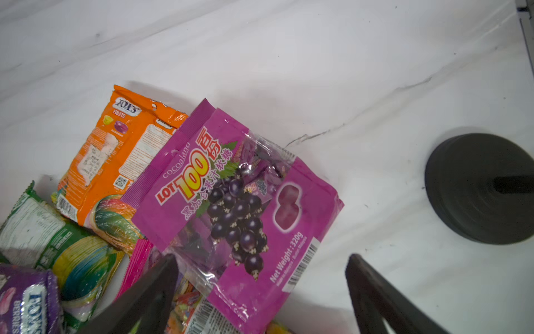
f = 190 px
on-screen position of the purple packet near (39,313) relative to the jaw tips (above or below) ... Below.
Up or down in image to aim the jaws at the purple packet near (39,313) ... Down.
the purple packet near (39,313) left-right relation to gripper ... Left.
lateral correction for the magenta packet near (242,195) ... Left.
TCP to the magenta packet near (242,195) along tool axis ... 8cm.
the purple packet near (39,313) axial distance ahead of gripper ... 2cm.
